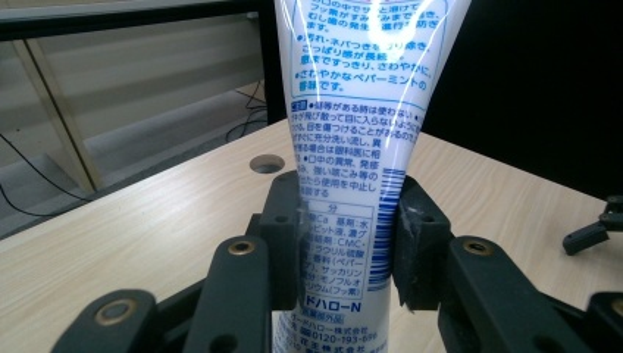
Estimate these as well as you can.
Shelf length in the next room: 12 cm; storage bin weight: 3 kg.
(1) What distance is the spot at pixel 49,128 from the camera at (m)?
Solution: 1.098 m.
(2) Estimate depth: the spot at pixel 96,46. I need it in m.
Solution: 1.110 m.
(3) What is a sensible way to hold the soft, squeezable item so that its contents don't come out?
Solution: Grip it gently, without squeezing
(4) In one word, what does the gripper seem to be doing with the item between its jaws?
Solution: Grasping
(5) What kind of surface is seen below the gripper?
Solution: A light wood-look tabletop
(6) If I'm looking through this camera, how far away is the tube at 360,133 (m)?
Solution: 0.081 m.
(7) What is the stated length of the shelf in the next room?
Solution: 12 cm
